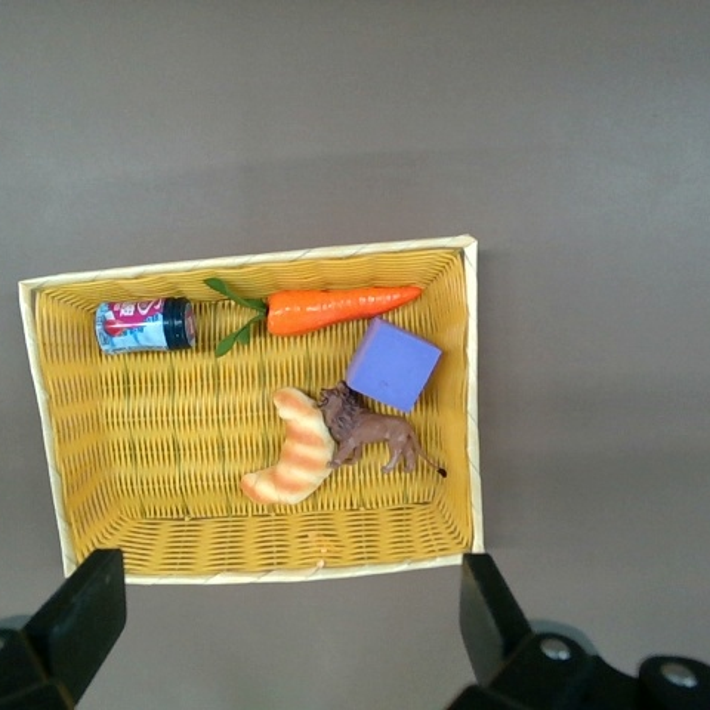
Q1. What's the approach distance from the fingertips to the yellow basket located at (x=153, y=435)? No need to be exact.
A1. 0.40 metres along the approach axis.

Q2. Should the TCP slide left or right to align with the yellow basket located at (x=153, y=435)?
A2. Left, judging by the image.

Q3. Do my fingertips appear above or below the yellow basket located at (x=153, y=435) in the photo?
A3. In the photo, the fingertips are below the yellow basket located at (x=153, y=435).

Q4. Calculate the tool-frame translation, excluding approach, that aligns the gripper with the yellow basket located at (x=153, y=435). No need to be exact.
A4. The gripper should go 0.17 metres to the left and 0.06 metres down.

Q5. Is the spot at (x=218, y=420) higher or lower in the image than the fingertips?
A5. In the image, the spot at (x=218, y=420) appears higher than the fingertips.

